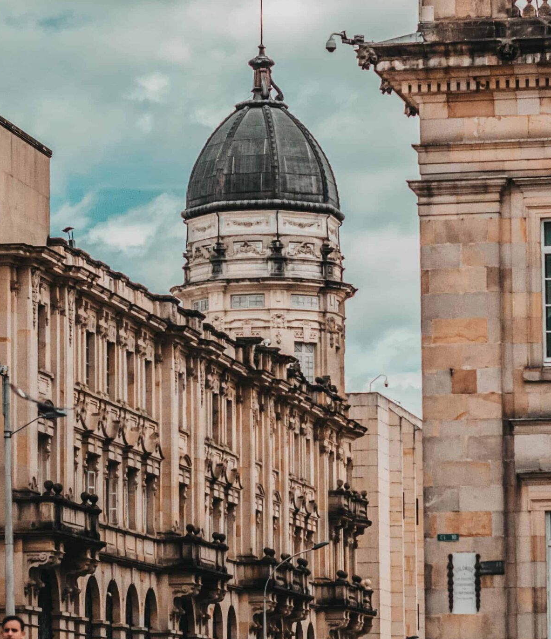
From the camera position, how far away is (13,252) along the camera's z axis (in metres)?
74.9

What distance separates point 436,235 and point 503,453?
3519mm

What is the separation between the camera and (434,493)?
35353mm

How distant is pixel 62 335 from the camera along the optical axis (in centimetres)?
7918

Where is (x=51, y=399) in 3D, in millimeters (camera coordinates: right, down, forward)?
(-7576, 2698, 77937)

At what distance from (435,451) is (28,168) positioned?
46.2 metres

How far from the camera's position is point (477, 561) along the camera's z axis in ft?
115

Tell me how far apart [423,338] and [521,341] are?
1.54m

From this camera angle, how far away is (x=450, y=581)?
3508 centimetres

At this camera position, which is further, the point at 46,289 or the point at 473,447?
the point at 46,289

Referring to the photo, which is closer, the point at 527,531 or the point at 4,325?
the point at 527,531

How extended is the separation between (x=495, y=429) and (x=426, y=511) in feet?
5.35

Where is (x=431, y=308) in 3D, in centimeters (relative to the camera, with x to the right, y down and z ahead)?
(240, -17, 3567)

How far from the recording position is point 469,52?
35.9 metres

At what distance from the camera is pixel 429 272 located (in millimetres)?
35680

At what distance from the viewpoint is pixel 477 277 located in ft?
117

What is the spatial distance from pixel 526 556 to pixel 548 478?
123 centimetres

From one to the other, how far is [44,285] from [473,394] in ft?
144

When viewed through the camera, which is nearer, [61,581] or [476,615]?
[476,615]

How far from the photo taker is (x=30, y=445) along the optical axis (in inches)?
2954

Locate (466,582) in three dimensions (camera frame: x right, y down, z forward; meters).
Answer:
(2.90, 3.99, 34.96)
